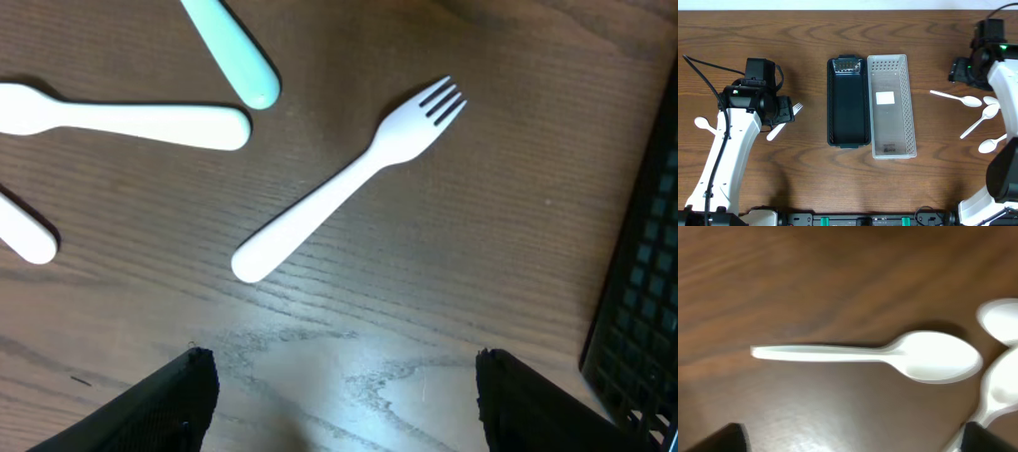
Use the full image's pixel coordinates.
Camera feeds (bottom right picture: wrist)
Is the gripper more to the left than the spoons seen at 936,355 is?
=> yes
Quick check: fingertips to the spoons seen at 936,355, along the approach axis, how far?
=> Along the tool axis, the spoons seen at 936,355 sits beyond the tool tip by 0.130 m.
